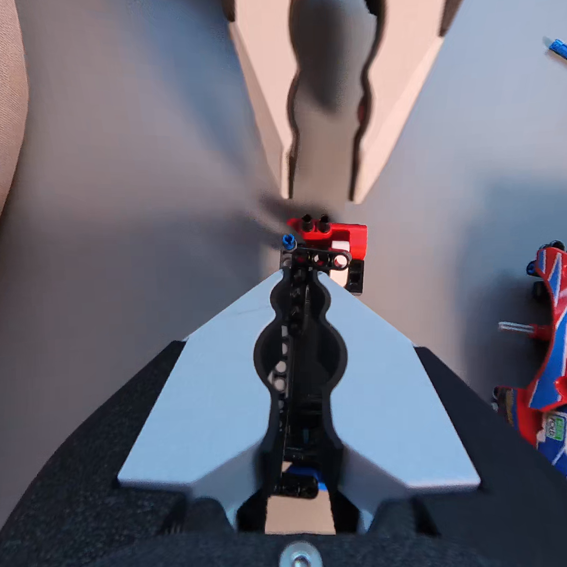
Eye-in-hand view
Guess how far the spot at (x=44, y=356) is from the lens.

Roughly 18.6 cm from the viewpoint.

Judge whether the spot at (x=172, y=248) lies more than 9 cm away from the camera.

yes

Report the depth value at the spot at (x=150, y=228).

It's about 19.7 cm away.

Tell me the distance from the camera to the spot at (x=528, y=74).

That's 21.2 cm.

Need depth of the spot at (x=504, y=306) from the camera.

Roughly 18.8 cm from the viewpoint.

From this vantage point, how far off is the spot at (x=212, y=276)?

Close to 19.3 cm.

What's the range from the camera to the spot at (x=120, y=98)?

It's roughly 21.0 cm from the lens.

